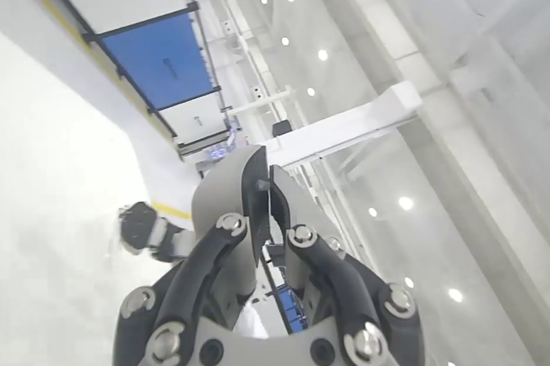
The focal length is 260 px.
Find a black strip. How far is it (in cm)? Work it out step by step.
Position in the image: (192, 6)
Edges: (96, 35), (197, 5)
Size in pixels = √((197 − 96)² + (35 − 5)²) = 105 px
True size ≈ 73.6 cm
Depth = focal length × true size ÷ size in pixels = 260 × 73.6 ÷ 105 = 182.2 cm
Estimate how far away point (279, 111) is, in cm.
501.4
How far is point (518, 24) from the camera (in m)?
2.381
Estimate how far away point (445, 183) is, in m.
3.281
